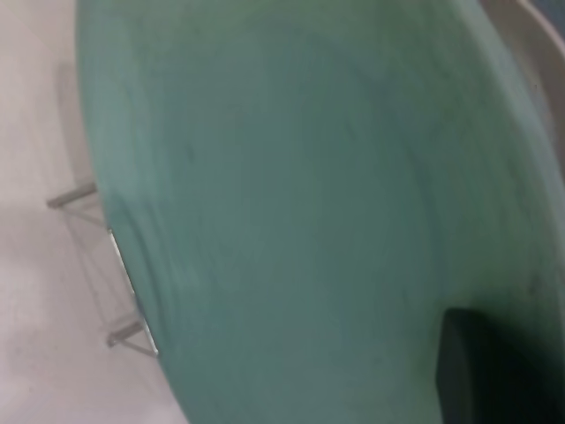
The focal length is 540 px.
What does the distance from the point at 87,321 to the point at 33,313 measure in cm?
3.0

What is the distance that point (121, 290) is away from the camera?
0.322 meters

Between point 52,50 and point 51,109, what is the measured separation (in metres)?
0.034

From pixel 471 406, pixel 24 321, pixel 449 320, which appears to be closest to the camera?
pixel 471 406

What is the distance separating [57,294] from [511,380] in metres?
0.269

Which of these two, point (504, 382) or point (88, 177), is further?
point (88, 177)

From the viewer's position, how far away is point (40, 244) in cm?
30.1

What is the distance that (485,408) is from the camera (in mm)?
84

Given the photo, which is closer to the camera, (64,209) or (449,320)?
(449,320)

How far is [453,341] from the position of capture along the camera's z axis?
0.355 feet

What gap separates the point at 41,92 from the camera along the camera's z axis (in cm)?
30.4

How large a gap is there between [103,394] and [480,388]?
274 mm

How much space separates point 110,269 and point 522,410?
27.4cm

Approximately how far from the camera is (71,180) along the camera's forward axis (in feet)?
1.017

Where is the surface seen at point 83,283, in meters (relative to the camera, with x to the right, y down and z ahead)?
(-0.112, 0.038, 0.312)

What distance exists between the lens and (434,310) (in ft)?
0.628

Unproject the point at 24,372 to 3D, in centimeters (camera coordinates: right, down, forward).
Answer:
(-13.8, 8.5, 29.5)

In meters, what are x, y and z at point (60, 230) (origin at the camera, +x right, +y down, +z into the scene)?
(-0.123, 0.008, 0.306)

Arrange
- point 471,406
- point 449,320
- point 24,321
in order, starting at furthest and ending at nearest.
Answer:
point 24,321, point 449,320, point 471,406

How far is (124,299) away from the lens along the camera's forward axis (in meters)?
0.323

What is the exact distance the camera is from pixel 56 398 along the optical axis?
303 mm

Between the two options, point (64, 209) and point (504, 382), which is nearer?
point (504, 382)

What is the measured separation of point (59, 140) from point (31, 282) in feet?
0.266
